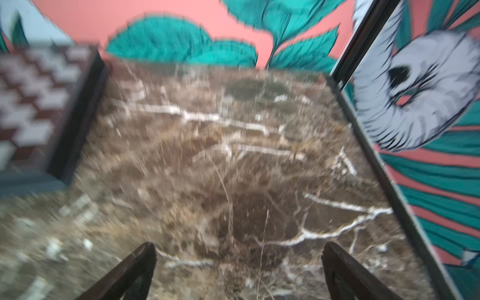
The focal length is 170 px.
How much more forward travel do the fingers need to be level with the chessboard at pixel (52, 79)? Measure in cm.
20.1 centimeters
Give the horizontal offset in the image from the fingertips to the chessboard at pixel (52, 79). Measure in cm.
left by 27.3 centimeters
